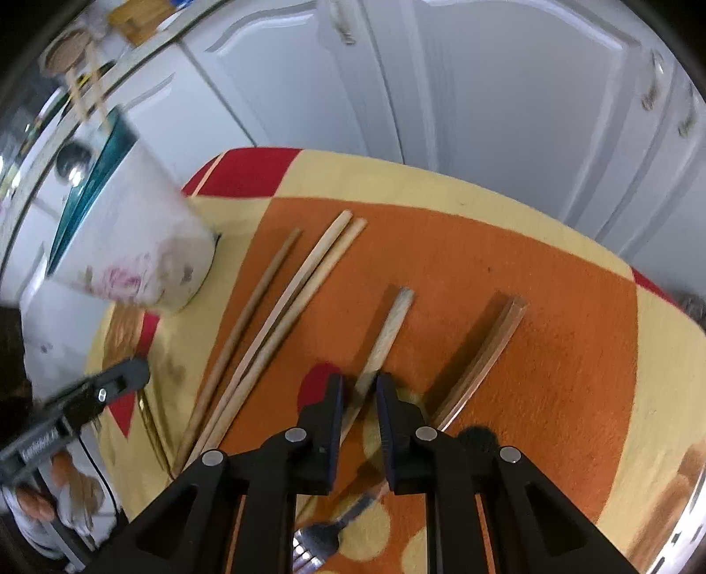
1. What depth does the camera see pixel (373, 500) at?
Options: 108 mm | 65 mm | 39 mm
108 mm
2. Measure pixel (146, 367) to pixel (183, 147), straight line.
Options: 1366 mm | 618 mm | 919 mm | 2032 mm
618 mm
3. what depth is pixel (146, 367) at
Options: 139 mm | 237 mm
139 mm
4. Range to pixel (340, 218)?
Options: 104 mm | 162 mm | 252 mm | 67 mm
162 mm
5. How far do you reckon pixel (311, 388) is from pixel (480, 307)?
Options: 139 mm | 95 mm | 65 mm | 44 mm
95 mm
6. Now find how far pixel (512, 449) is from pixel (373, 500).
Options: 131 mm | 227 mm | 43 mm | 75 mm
75 mm
